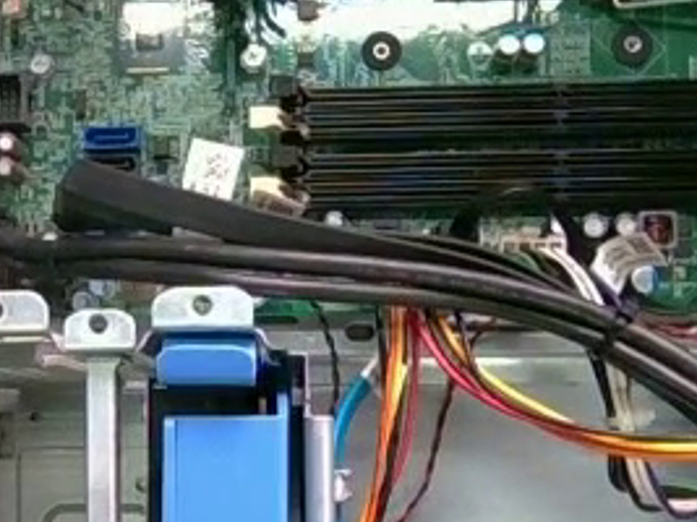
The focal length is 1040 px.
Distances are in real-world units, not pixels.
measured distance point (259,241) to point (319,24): 4.2 inches
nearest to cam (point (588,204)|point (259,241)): Point (259,241)
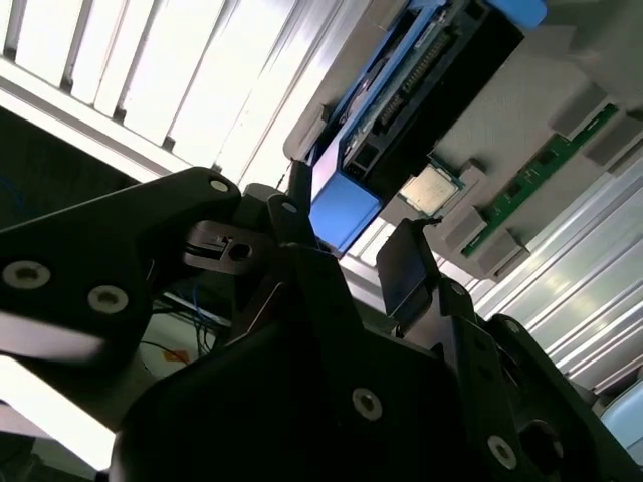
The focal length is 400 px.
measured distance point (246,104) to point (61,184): 48.3 inches
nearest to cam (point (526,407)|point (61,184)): Point (526,407)
